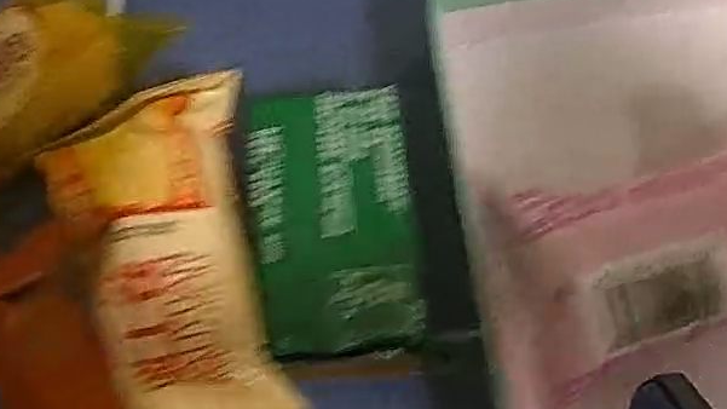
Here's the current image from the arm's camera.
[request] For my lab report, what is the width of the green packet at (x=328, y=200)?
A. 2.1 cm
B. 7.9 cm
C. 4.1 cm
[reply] C. 4.1 cm
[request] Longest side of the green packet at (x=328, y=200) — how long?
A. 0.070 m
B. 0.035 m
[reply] A. 0.070 m
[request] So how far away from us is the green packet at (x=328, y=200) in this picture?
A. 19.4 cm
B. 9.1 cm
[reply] A. 19.4 cm
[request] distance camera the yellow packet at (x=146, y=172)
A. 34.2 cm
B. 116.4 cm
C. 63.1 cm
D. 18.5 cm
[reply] D. 18.5 cm
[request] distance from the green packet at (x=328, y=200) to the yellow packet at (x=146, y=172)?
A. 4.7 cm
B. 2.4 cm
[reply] A. 4.7 cm
